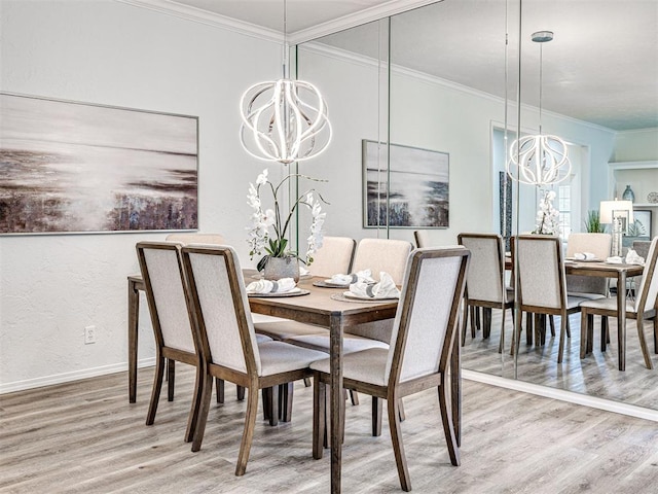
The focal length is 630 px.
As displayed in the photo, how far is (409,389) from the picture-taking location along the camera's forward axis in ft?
8.21

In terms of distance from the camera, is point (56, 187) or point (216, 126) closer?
point (56, 187)

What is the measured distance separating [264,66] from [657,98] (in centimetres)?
304

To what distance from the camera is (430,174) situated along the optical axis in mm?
4457

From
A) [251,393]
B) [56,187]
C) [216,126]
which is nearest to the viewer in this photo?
[251,393]

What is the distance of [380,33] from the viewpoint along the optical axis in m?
4.64

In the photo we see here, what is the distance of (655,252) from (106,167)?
333 cm

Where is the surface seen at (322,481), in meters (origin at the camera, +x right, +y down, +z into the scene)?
(-0.03, 0.95, 2.56)

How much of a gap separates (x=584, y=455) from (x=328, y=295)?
1342 mm

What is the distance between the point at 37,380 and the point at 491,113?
3.32 meters

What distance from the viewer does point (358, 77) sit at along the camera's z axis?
192 inches

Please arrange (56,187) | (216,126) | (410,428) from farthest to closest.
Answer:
1. (216,126)
2. (56,187)
3. (410,428)

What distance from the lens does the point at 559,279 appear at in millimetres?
3723

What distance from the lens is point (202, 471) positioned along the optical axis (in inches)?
104

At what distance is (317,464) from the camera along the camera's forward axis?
8.96ft

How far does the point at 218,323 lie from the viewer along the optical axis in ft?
8.80

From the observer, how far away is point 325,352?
9.66ft

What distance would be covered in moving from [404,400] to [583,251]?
132 cm

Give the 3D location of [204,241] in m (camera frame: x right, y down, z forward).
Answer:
(-0.84, -0.04, 4.25)

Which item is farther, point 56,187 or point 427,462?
point 56,187

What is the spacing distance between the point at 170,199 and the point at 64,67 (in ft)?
3.59

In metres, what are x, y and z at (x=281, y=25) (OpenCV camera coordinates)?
(-0.38, -1.76, 5.01)
